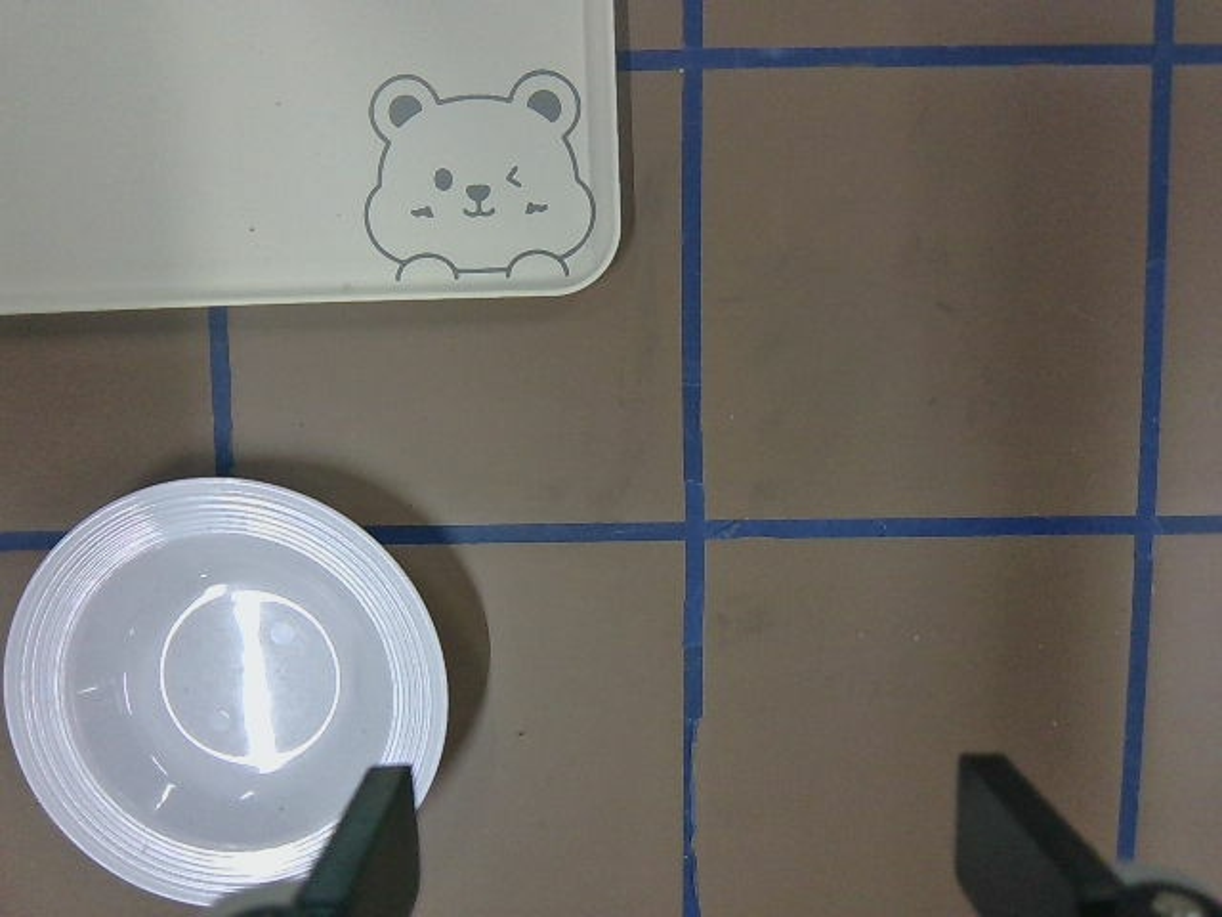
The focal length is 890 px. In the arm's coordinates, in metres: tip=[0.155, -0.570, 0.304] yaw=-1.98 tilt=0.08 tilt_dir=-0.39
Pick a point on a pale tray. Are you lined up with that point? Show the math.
Pale tray: pixel (289, 155)
Spot straight below the gripper: (641, 548)
Offset right in the picture ≈ -0.172 m
Offset up in the picture ≈ 0.203 m
Picture right, in the arm's axes = (cos(yaw), sin(yaw)) = (cos(-1.98), sin(-1.98)) = (-0.398, -0.917)
Picture up, in the arm's axes = (-sin(yaw), cos(yaw)) = (0.917, -0.398)
Move = offset right × picture right + offset up × picture up = -0.172 × (-0.398, -0.917) + 0.203 × (0.917, -0.398) = (0.255, 0.077) m
New position = tip + move = (0.155, -0.570) + (0.255, 0.077) = (0.410, -0.493) m
Length of the move = √(0.255² + 0.077²) = 0.266 m
Lined up (within 0.02 m)? 0.266 ≥ 0.02, so no
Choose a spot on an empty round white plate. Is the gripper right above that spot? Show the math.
Empty round white plate: pixel (226, 688)
Spot straight below the gripper: (641, 548)
Offset right in the picture ≈ -0.221 m
Offset up in the picture ≈ -0.070 m
Picture right, in the arm's axes = (cos(yaw), sin(yaw)) = (cos(-1.98), sin(-1.98)) = (-0.398, -0.917)
Picture up, in the arm's axes = (-sin(yaw), cos(yaw)) = (0.917, -0.398)
Move = offset right × picture right + offset up × picture up = -0.221 × (-0.398, -0.917) + (-0.070) × (0.917, -0.398) = (0.024, 0.231) m
New position = tip + move = (0.155, -0.570) + (0.024, 0.231) = (0.179, -0.339) m
Length of the move = √(0.024² + 0.231²) = 0.232 m
Lined up (within 0.02 m)? 0.232 ≥ 0.02, so no
